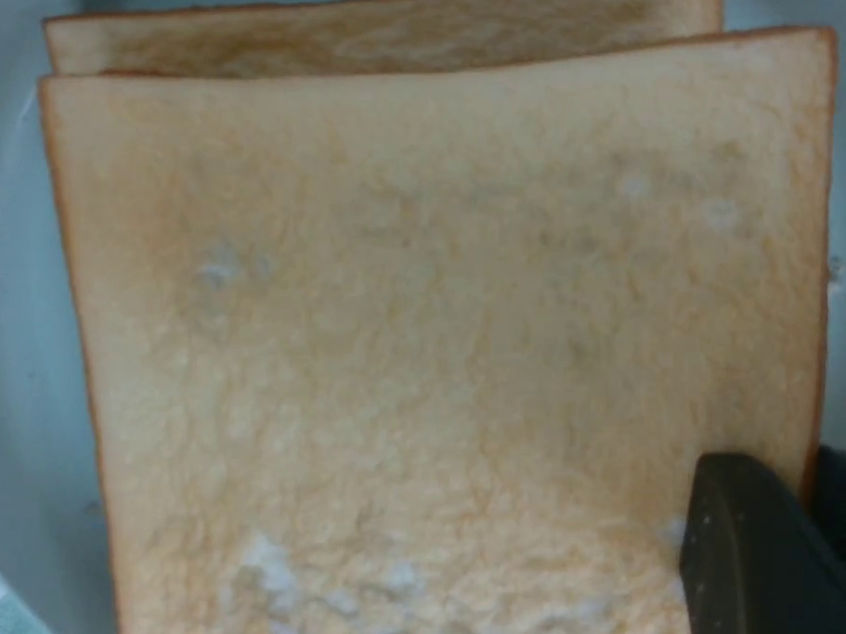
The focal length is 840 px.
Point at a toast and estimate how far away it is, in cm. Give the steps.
Pixel: (449, 287)
Edge pixels: (87, 372), (825, 324)
Apparent size = sqrt((825 - 87)^2 + (372 - 324)^2) = 740 px
Physical size: about 10.2 cm
Depth = focal length * physical size / apparent size = 840 * 10.2 / 740 = 11.6 cm
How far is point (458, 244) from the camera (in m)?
0.11
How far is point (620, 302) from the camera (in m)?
0.11
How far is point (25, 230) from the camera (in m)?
0.16
